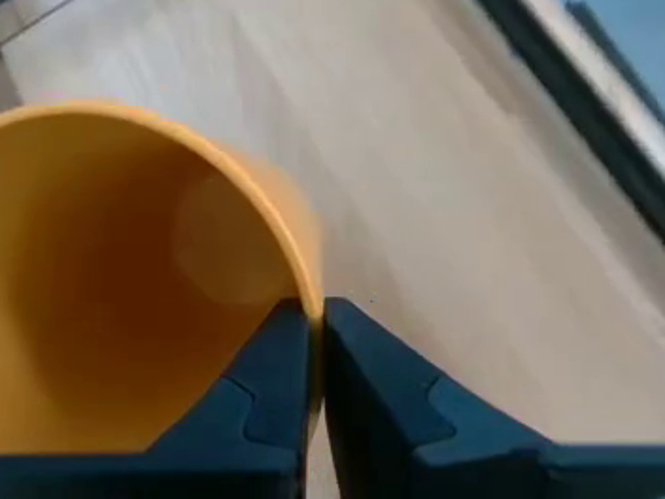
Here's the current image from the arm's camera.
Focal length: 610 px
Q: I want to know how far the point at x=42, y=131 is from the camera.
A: approximately 10.2 centimetres
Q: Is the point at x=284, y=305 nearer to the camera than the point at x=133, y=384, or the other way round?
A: the point at x=284, y=305
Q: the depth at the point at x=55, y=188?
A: approximately 12.7 centimetres
